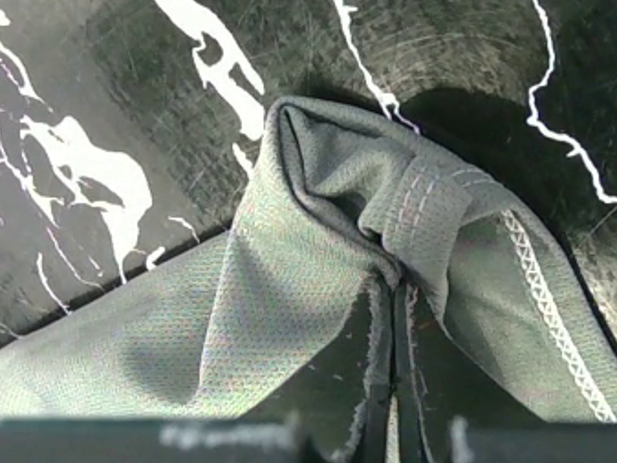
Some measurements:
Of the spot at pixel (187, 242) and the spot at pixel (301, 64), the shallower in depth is the spot at pixel (301, 64).
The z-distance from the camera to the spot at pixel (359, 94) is 14.5 centimetres.
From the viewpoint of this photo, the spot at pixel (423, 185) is 14.1 centimetres away.
